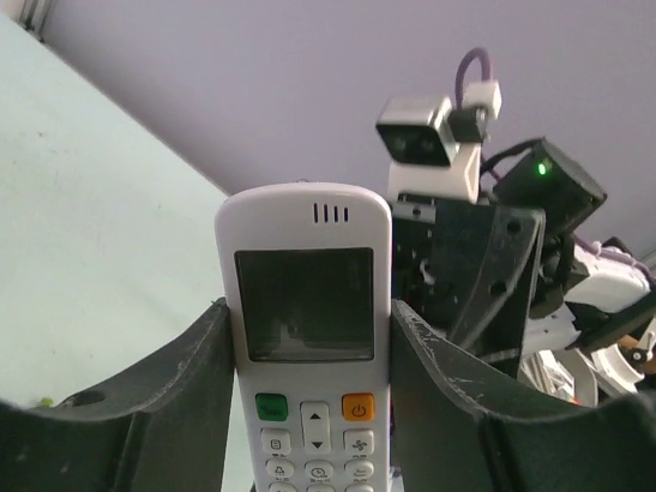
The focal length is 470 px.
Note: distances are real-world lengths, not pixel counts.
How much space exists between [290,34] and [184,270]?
39.0 centimetres

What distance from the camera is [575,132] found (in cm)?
68.7

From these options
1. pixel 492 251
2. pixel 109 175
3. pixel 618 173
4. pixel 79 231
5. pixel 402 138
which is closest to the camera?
pixel 492 251

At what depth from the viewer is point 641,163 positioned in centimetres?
68.8

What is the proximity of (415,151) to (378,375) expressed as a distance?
0.591 ft

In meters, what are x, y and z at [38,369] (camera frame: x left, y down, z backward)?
(0.263, 0.112, -0.419)

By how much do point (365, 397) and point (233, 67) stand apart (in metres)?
0.714

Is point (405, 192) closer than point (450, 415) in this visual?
No

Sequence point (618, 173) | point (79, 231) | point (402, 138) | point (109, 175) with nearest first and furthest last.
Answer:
point (402, 138) < point (79, 231) < point (109, 175) < point (618, 173)

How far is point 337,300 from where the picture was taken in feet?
0.418

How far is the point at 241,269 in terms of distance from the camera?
0.410ft

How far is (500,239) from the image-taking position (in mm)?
247

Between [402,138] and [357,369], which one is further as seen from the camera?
[402,138]

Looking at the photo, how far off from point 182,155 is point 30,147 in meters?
0.289

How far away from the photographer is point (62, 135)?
629 millimetres

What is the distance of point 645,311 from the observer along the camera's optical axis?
51.8 centimetres

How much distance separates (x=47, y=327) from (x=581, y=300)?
54.3cm

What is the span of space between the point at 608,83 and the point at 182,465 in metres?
0.750

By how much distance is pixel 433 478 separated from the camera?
0.085 m

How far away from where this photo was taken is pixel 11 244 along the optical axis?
47.9 centimetres

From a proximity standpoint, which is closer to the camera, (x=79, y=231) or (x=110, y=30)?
(x=79, y=231)

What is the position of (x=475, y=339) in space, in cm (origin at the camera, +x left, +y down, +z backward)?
(-7.7, 4.8, -24.5)

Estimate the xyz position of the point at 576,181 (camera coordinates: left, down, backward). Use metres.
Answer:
(-0.157, -0.041, -0.297)
